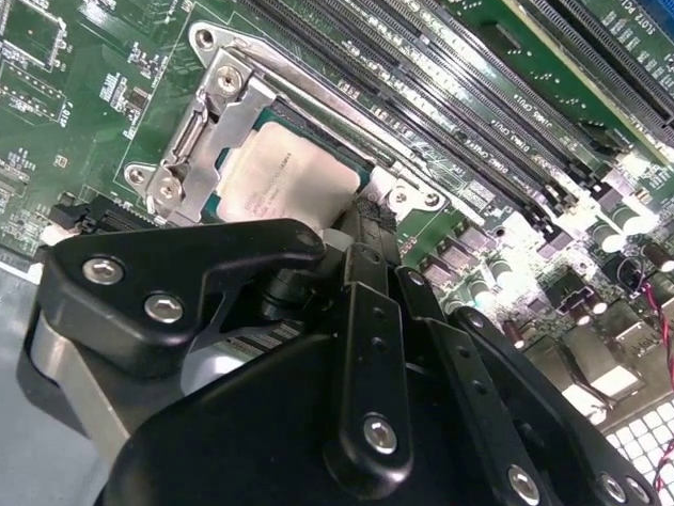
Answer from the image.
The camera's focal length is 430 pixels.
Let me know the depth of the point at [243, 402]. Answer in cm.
6.5

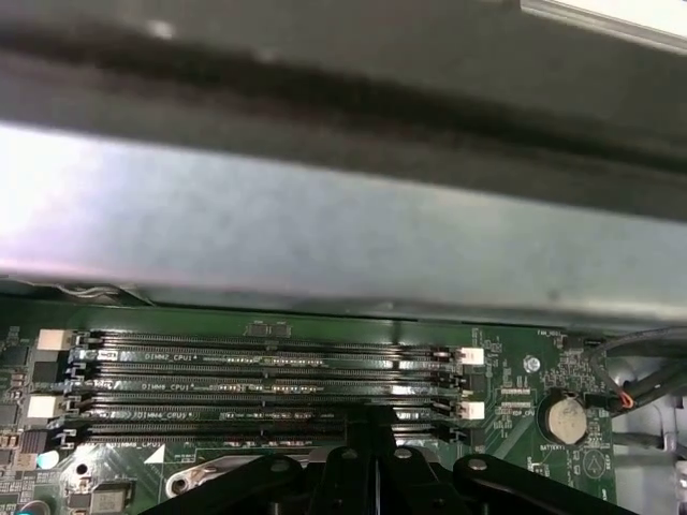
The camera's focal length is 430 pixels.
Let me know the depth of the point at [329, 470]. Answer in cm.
10.2

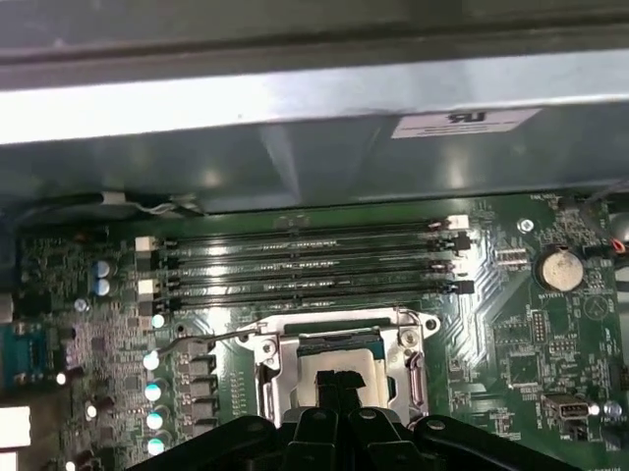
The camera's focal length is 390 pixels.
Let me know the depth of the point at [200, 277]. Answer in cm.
19.6

